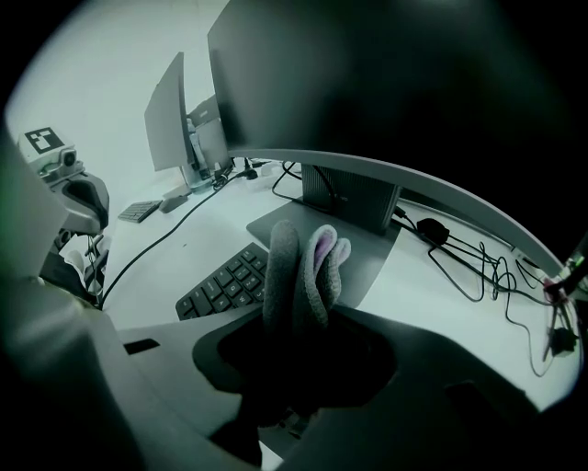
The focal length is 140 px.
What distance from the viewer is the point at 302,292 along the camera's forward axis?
0.250ft

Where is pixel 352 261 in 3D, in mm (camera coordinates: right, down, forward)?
(72, 34, 166)

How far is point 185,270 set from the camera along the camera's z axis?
0.182 meters

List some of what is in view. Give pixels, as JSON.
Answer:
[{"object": "folded grey fleecy cloth", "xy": [314, 283]}]

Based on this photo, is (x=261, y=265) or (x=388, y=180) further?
(x=261, y=265)

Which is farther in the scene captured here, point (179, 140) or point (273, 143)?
point (179, 140)

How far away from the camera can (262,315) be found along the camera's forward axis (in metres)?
0.076

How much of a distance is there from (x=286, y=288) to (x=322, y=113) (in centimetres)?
15.6

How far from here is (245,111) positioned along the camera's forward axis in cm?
17.6

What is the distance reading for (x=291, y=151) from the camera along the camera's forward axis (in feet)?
0.528

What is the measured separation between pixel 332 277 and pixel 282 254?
0.037 m

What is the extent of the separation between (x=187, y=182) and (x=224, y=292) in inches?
18.62

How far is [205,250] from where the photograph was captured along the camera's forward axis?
21.3 centimetres

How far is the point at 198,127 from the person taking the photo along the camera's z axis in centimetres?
51.3

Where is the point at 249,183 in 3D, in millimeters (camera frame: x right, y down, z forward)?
(-131, -148, 376)

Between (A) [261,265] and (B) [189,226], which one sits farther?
(B) [189,226]

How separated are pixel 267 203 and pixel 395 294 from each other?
0.289 metres

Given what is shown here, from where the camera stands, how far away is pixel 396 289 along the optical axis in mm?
137
